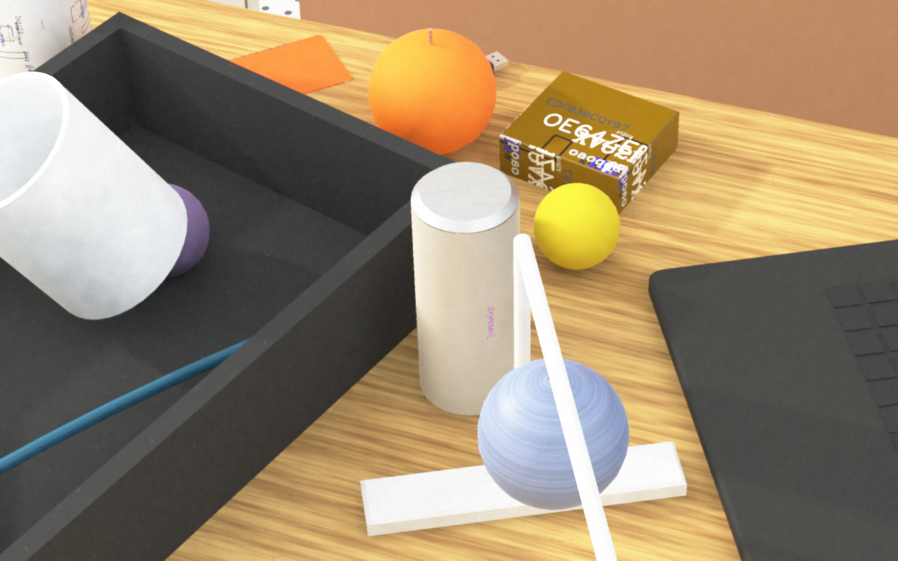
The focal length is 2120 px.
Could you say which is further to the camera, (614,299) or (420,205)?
(614,299)

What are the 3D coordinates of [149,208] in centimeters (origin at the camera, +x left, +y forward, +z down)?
(15.6, 110.0, -3.7)

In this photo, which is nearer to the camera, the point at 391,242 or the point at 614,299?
the point at 391,242

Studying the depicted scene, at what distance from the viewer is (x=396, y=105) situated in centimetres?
122.6

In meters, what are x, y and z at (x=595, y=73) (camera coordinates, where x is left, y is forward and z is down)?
(-0.124, 1.781, -0.174)

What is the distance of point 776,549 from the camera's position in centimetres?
101.7

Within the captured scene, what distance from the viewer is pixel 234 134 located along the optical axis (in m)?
1.234

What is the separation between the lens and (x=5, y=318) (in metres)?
1.166

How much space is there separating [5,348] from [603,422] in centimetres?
39.1

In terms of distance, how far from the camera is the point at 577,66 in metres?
1.783

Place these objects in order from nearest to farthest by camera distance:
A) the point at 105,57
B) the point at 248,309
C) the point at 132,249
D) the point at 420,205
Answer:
the point at 420,205 → the point at 132,249 → the point at 248,309 → the point at 105,57

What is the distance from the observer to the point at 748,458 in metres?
1.061

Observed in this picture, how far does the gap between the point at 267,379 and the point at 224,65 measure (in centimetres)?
24.1

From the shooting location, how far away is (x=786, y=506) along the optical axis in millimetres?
1037

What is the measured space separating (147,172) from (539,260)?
229 mm

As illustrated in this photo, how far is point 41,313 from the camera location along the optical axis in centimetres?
116.8

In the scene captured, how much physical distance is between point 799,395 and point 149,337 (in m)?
0.350
